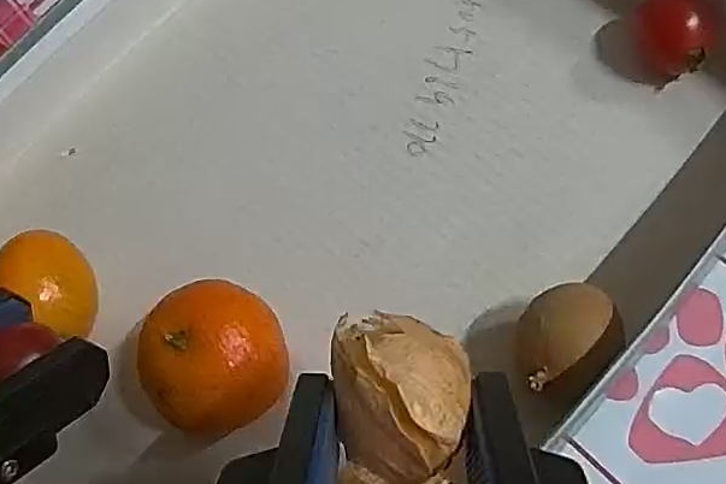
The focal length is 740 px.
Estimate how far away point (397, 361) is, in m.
0.109
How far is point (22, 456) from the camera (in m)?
0.129
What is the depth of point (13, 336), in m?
0.154
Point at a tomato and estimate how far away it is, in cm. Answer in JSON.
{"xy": [672, 22], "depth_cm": 18.8}
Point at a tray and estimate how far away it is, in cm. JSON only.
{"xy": [218, 110], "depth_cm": 23.3}
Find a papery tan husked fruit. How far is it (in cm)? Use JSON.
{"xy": [399, 376], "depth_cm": 10.7}
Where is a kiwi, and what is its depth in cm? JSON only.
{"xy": [572, 326], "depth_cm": 15.4}
